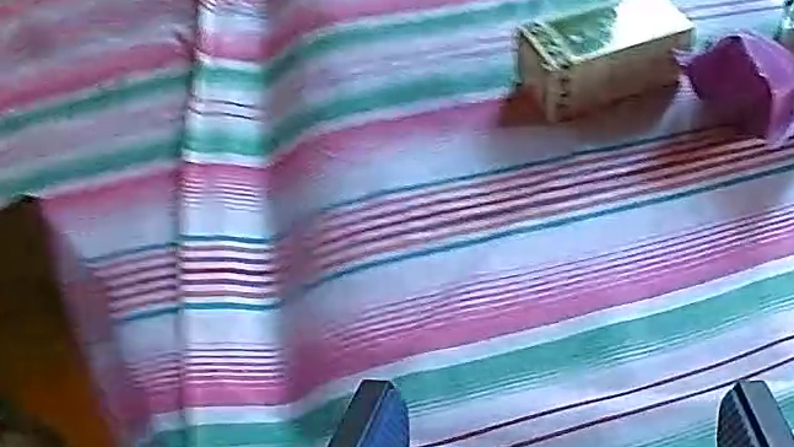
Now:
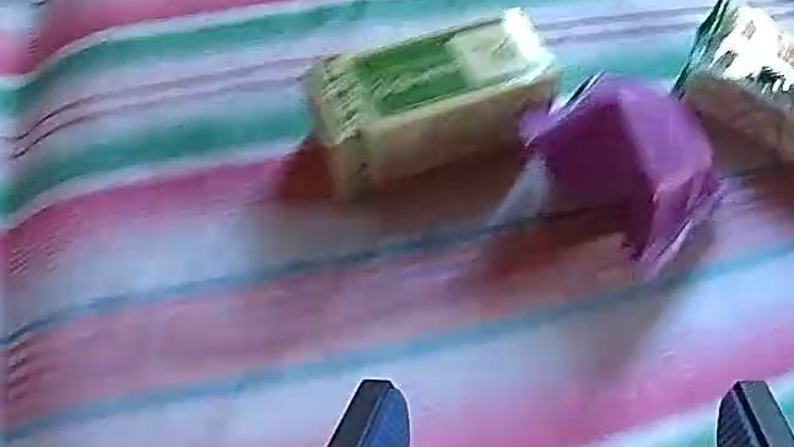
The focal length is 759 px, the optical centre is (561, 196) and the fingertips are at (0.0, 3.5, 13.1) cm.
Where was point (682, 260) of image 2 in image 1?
out of view
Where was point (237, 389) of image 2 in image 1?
[485, 242]
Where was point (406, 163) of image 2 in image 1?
[594, 93]
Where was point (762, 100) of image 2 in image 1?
out of view
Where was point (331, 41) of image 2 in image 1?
[519, 24]
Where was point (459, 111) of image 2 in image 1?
[633, 50]
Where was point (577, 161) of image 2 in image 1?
[716, 79]
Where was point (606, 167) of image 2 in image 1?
[739, 80]
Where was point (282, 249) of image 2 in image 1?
[505, 156]
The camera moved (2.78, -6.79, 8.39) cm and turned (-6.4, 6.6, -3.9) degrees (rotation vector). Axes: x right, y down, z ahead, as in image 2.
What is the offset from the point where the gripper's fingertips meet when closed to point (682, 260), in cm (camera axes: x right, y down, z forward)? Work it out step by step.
In image 1: out of view, so can't triangulate
Estimated depth ≈ 23.4 cm
Right of the camera = (x - centre x) * depth / focal length = (682 - 561) * 23.4 / 759 = 3.7 cm
Down from the camera = (y - centre y) * depth / focal length = (260 - 196) * 23.4 / 759 = 2.0 cm
From the fingertips = (right, down, depth) - fingertips = (3.7, 2.0, 23.4) - (0.0, 3.5, 13.1) = (3.7, -1.5, 10.3) cm
Between the fingers? no
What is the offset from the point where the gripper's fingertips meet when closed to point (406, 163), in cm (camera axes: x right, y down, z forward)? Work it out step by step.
In image 1: (594, 93)
Lens distortion: small
Corrected for the turn = (594, 93) rotated by (6.4, -6.6, 3.9) degrees = (516, 4)
Disparity in y = 4 - 163 = -159 px
Pixels from centre = 4 - 196 = -192 px
Depth = (focal length * move down - pixels from centre * move ahead) / disparity = (759 * (-6.79) - (-192) * 8.39) / (-159) = (-5153.61 - (-1610.88)) / (-159) = -3542.73 / (-159) = 22.3 cm
Right of the camera = (x - centre x) * depth / focal length = (406 - 561) * 22.3 / 759 = -4.6 cm
Down from the camera = (y - centre y) * depth / focal length = (163 - 196) * 22.3 / 759 = -1.0 cm
From the fingertips = (right, down, depth) - fingertips = (-4.6, -1.0, 22.3) - (0.0, 3.5, 13.1) = (-4.6, -4.5, 9.2) cm
Between the fingers? no
